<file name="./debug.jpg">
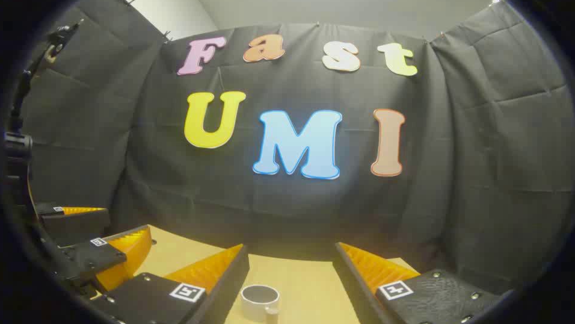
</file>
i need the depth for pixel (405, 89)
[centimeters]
73 cm

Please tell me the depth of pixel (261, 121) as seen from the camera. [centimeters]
80 cm

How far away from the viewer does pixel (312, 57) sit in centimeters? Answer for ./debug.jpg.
83 cm

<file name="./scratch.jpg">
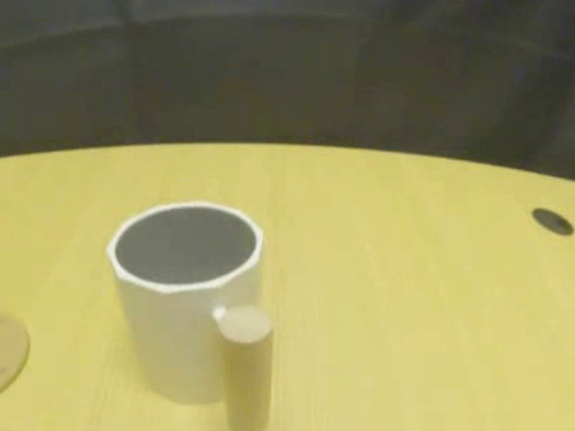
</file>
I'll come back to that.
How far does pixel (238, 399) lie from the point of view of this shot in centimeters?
19 cm

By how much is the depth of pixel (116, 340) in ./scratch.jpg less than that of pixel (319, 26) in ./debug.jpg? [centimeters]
60 cm

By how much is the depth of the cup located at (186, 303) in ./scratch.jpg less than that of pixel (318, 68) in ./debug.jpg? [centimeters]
61 cm

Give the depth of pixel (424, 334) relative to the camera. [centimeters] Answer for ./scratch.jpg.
31 cm

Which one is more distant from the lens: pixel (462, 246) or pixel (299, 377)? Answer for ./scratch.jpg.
Pixel (462, 246)

